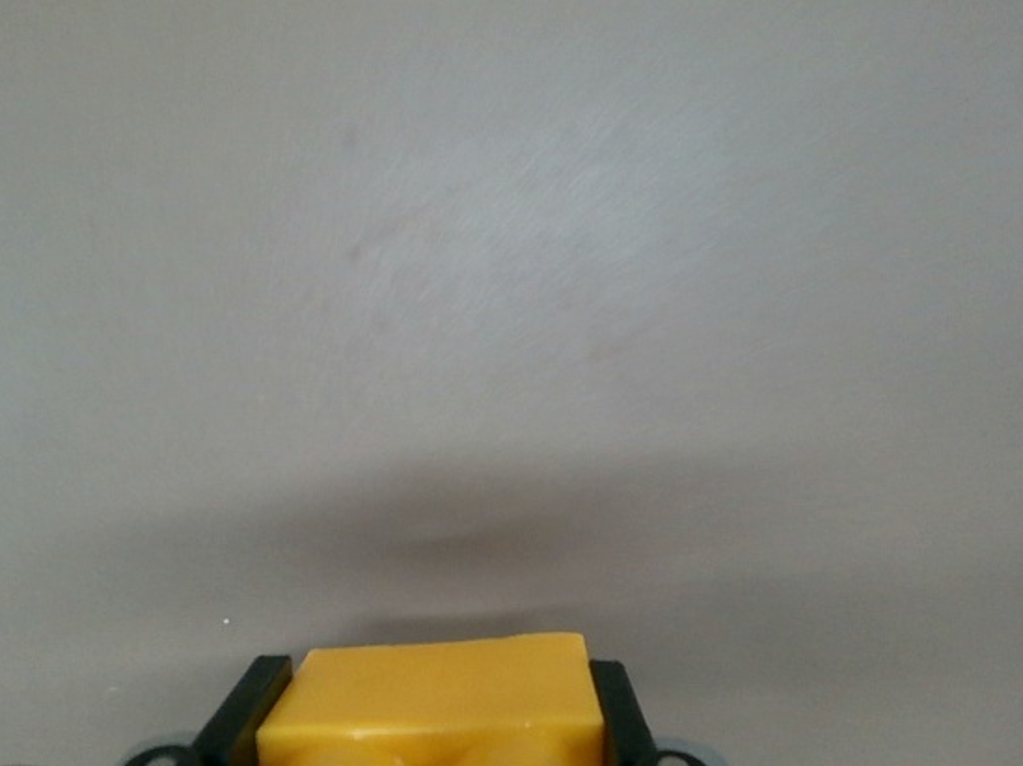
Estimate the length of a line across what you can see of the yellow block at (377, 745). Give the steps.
Real size: about 6.1 cm
Opposite edges: (258, 745), (600, 745)
Size in pixels = 600 - 258 = 342 px
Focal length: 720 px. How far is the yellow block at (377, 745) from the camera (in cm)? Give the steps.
Depth = focal length * real size / size in pixels = 720 * 6.1 / 342 = 12.8 cm
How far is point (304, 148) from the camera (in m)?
0.203
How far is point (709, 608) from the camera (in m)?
0.212
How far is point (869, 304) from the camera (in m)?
0.205
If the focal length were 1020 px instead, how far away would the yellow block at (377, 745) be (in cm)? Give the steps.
Depth = focal length * real size / size in pixels = 1020 * 6.1 / 342 = 18.2 cm
